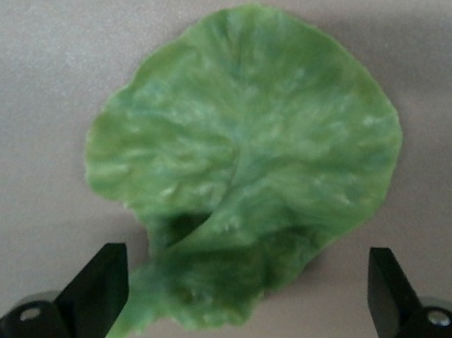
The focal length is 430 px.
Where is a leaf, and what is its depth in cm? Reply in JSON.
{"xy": [244, 158], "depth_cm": 17.1}
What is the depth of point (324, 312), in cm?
18.8
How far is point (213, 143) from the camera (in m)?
0.17
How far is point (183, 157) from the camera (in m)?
0.17
